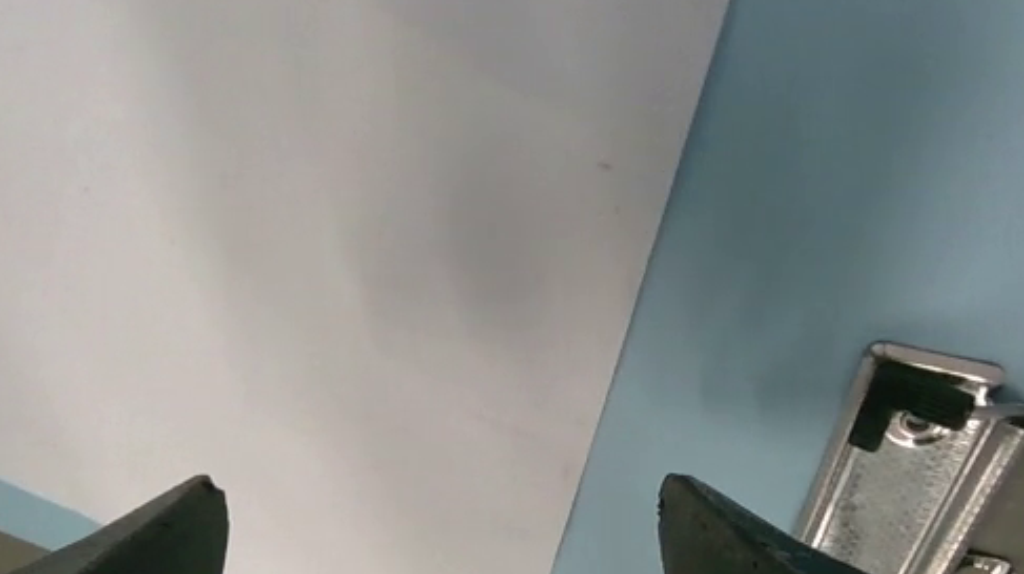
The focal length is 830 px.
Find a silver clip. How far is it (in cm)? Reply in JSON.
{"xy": [915, 469], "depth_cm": 15.6}
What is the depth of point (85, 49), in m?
0.17
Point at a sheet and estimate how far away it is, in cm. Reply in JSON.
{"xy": [255, 186], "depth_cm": 17.7}
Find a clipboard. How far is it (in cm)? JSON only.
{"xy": [884, 146], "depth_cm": 12.8}
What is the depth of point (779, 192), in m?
0.14
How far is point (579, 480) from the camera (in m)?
0.19
